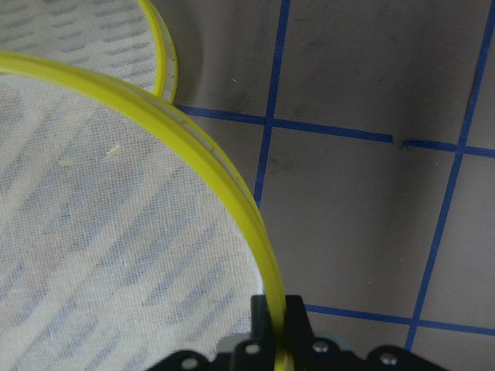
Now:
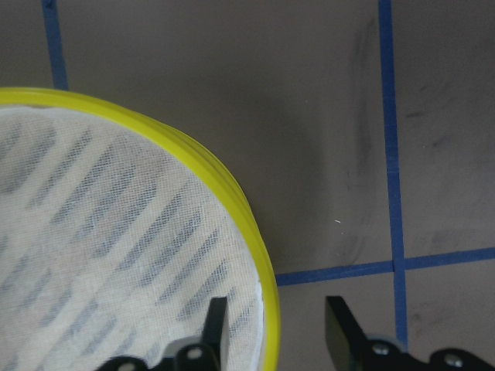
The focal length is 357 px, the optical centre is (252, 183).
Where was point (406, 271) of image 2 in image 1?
[273, 127]
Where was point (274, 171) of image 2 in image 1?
[199, 35]
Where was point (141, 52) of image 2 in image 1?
out of view
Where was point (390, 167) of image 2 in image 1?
[277, 52]
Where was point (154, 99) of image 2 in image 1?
out of view
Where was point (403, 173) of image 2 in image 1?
[284, 58]
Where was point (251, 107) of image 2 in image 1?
out of view
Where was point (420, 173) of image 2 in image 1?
[296, 61]
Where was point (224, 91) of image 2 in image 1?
out of view
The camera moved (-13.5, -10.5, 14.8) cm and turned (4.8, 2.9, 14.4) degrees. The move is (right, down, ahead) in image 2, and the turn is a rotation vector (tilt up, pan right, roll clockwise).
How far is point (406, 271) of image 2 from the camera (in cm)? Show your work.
Same point in image 1: (273, 127)
Lens distortion: small
With the camera's turn undone = (273, 127) rotated by (-4.8, -2.9, -14.4) degrees = (244, 156)
Parallax in x = 244 − 406 = -162 px
Pixels from centre = 244 − 252 = -8 px
Depth = (focal length × move right − pixels from centre × move ahead) ÷ parallax = (357 × (-13.5) − (-8) × 14.8) ÷ (-162) = (-4819.5 − (-118.4)) ÷ (-162) = -4701.1 ÷ (-162) = 29.0 cm
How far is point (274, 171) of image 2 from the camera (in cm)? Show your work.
Same point in image 1: (199, 35)
Lens distortion: small
With the camera's turn undone = (199, 35) rotated by (-4.8, -2.9, -14.4) degrees = (151, 87)
Parallax in x = 151 − 274 = -123 px
Pixels from centre = 151 − 252 = -101 px
Depth = (focal length × move right − pixels from centre × move ahead) ÷ parallax = (357 × (-13.5) − (-101) × 14.8) ÷ (-123) = (-4819.5 − (-1494.8)) ÷ (-123) = -3324.7 ÷ (-123) = 27.0 cm
